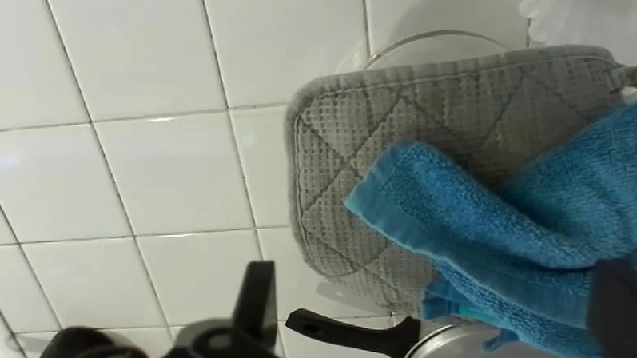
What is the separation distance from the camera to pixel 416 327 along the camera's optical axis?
1.719 feet

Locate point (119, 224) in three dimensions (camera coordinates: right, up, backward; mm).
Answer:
(-177, -41, -522)

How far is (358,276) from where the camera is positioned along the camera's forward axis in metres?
0.351

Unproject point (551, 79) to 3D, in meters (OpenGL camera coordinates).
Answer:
(0.120, 0.051, -0.302)

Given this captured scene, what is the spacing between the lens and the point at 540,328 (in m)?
0.272

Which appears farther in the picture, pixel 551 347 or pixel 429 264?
pixel 429 264

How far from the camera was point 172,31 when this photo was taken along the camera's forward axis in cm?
42.9

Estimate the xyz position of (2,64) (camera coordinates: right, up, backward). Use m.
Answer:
(-0.238, 0.086, -0.451)

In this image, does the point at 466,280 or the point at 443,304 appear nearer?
the point at 466,280

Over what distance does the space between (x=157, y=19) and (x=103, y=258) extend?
0.238 metres

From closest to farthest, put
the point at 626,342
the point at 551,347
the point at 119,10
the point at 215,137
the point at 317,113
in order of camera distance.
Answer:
the point at 626,342 < the point at 551,347 < the point at 317,113 < the point at 119,10 < the point at 215,137

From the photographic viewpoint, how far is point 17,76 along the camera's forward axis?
0.455 metres

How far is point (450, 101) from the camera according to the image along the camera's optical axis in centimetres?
29.2

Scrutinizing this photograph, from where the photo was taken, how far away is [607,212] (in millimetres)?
266

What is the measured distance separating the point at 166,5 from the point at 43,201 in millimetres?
217

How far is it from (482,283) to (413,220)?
43 mm

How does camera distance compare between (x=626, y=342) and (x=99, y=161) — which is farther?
(x=99, y=161)

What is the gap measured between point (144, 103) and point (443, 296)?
278mm

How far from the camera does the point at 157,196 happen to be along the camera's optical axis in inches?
19.81

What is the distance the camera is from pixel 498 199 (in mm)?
271

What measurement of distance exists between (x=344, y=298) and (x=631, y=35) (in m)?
0.319

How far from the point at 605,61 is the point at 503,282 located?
0.135 m

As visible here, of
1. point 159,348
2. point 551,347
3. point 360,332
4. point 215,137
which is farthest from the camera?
point 159,348
